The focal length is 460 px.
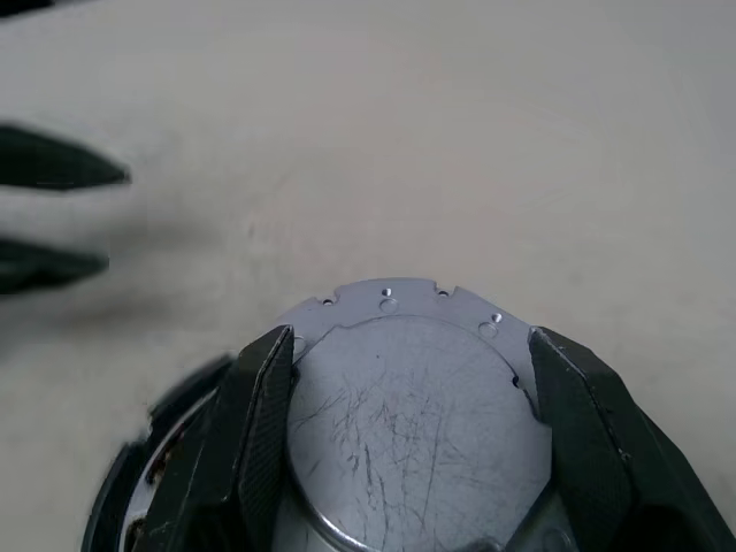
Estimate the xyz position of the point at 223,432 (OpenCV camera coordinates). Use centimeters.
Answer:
(-2.1, 2.4, 6.9)

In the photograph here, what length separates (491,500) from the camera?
79 millimetres

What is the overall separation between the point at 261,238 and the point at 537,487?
0.138m

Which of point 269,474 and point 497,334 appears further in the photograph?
point 497,334

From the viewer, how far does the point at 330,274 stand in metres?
0.168

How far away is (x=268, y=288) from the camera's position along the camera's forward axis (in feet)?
0.545

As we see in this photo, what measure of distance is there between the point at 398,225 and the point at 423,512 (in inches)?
4.81

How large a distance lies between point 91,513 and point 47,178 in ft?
0.366

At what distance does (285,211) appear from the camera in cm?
19.7

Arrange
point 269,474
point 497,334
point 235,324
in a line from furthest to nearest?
point 235,324, point 497,334, point 269,474

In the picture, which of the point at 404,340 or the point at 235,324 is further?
the point at 235,324

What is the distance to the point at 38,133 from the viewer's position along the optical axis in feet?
0.509

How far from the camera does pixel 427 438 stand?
0.087 meters

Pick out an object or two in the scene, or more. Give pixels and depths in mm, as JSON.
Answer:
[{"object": "lid", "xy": [407, 420], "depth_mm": 90}]

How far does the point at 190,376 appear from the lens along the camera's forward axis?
5.44 inches

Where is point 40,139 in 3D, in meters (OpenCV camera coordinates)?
(-0.110, -0.046, 0.154)

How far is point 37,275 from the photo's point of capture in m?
0.130

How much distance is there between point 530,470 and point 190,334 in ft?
0.375
